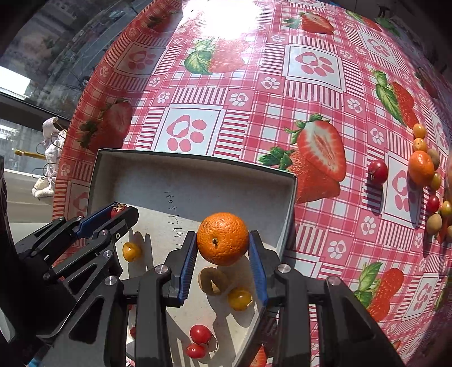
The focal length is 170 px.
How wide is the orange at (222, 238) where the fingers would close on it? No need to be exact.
Probably around 3 cm.
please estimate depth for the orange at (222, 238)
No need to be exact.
The camera is 11 cm from the orange at (222, 238).
